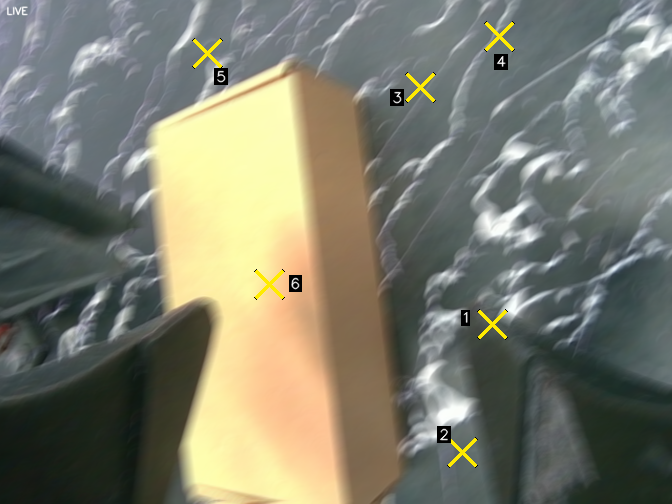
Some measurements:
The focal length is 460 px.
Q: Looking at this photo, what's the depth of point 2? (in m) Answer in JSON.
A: {"answer_m": 0.195}
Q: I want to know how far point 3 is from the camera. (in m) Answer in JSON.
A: {"answer_m": 0.202}
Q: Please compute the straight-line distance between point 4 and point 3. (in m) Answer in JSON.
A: {"answer_m": 0.038}
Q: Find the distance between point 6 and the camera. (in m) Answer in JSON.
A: {"answer_m": 0.186}
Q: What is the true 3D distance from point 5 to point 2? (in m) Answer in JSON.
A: {"answer_m": 0.261}
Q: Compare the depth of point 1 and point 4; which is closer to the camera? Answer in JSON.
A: {"answer": "point 1"}
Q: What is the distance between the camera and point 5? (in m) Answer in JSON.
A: {"answer_m": 0.280}
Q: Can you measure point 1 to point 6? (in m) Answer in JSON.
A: {"answer_m": 0.098}
